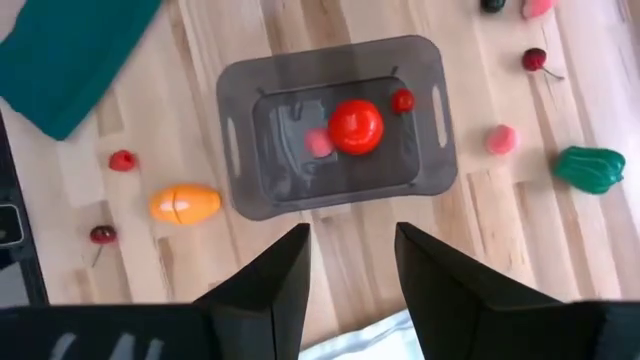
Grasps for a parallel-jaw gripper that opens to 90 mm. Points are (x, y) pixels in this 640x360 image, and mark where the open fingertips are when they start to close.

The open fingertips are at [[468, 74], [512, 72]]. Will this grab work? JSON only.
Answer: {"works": false, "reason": "misses"}

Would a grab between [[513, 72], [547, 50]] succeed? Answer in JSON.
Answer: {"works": true}

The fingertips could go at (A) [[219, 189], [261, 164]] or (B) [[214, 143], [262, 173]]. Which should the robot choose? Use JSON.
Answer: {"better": "A", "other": "off_balance"}

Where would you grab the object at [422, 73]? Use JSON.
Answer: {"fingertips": [[318, 40], [324, 85]]}

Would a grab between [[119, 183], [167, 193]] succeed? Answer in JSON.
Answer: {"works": false, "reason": "misses"}

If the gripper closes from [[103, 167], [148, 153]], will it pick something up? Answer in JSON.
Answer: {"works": true}

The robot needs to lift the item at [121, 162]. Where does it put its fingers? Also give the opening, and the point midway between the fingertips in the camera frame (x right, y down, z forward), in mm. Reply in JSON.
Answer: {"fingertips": [[125, 181], [128, 141]], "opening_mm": 44, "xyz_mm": [-222, -22, 358]}

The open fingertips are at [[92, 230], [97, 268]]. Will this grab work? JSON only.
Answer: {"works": false, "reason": "slips"}

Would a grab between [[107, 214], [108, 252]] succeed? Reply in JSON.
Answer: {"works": true}

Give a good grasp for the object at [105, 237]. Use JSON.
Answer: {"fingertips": [[105, 214], [113, 251]]}

